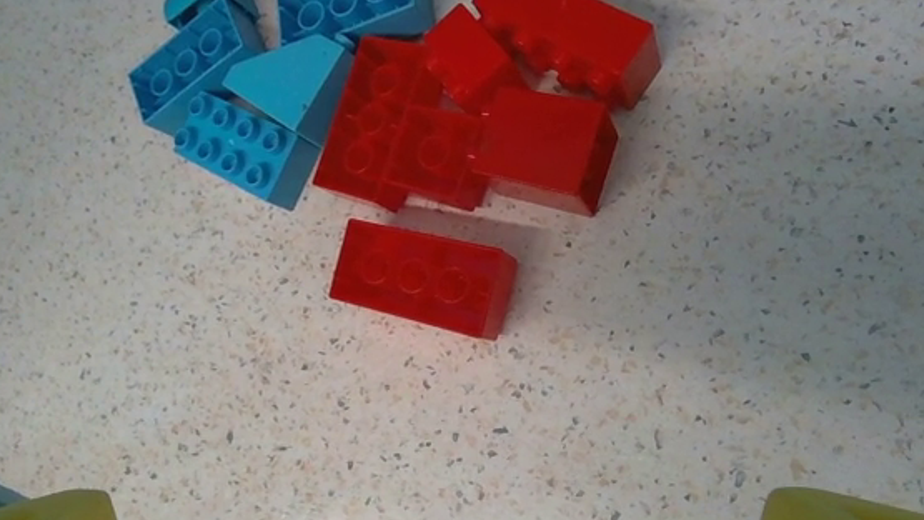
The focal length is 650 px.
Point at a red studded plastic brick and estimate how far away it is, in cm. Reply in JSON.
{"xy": [445, 282], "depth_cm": 23.2}
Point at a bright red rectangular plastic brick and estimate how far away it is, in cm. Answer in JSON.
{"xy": [600, 49], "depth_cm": 21.3}
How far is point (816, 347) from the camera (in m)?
0.202
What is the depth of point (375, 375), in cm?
26.3
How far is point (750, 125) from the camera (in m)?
0.219
